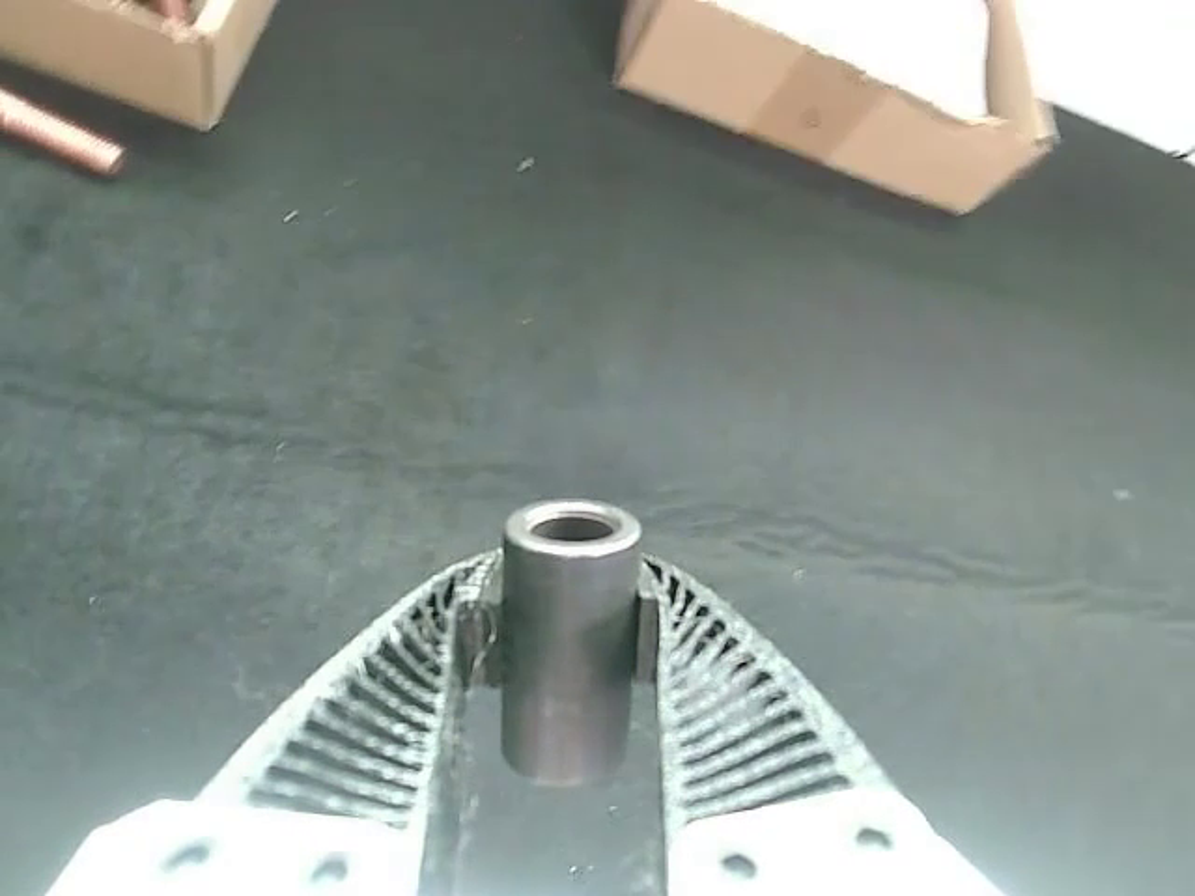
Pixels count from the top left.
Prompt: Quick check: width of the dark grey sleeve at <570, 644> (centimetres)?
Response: about 2.0 cm

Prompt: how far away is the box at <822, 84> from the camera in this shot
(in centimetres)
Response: about 34.6 cm

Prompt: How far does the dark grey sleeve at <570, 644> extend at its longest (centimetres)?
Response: about 4.2 cm

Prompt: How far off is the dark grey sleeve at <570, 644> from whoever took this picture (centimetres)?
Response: about 11.7 cm

